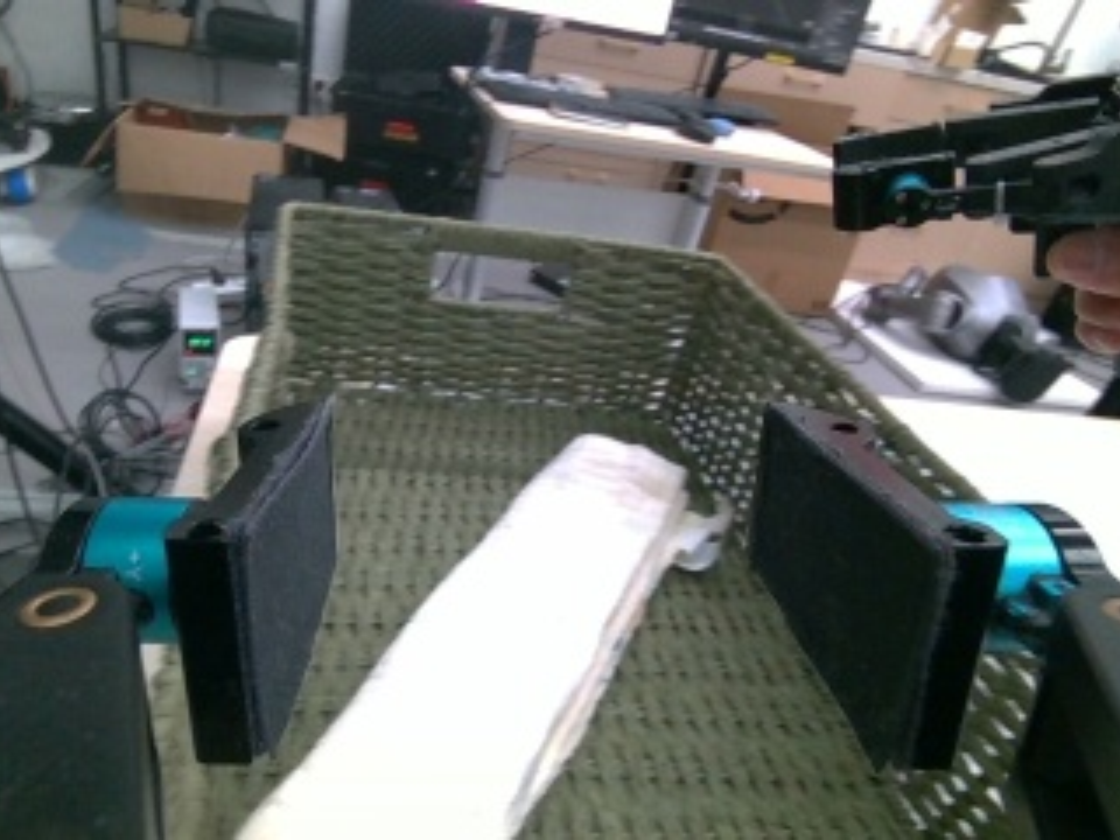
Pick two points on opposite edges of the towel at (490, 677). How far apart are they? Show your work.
Actual span: about 7.6 cm
Edges: (415, 617), (576, 746)
Apparent span = sqrt((576 - 415)^2 + (746 - 617)^2) = 206 px
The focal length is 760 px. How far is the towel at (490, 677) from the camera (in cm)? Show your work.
Distance = focal length * actual span / apparent span = 760 * 7.6 / 206 = 28.0 cm
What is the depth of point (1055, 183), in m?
0.25
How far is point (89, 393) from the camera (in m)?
1.62
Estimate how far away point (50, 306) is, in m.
1.91
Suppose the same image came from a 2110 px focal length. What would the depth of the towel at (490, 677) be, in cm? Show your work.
Distance = focal length * actual span / apparent span = 2110 * 7.6 / 206 = 77.8 cm
